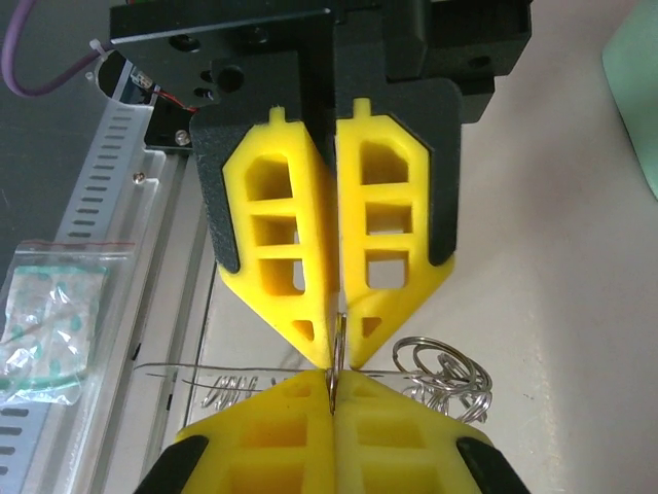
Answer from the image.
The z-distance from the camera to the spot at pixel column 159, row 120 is 14.1 inches.
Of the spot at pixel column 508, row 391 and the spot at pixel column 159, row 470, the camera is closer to the spot at pixel column 159, row 470.
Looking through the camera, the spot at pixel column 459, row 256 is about 12.5 inches away.
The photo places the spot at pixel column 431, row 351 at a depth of 11.2 inches.
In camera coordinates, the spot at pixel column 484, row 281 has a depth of 12.2 inches.
